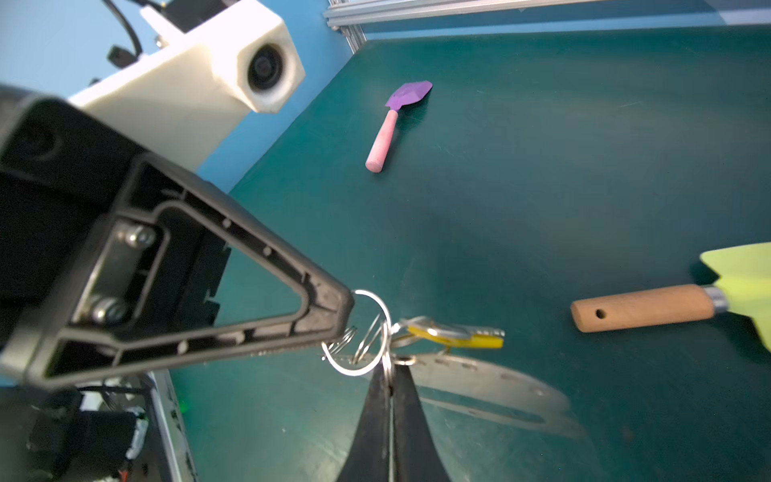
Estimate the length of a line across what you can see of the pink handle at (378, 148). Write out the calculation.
Physical size ≈ 10.7 cm
Edge pixels: (371, 171), (392, 109)
Size in pixels = √((392 − 371)² + (171 − 109)²) = 65 px
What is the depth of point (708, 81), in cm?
28.7
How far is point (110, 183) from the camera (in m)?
0.08
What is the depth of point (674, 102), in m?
0.29
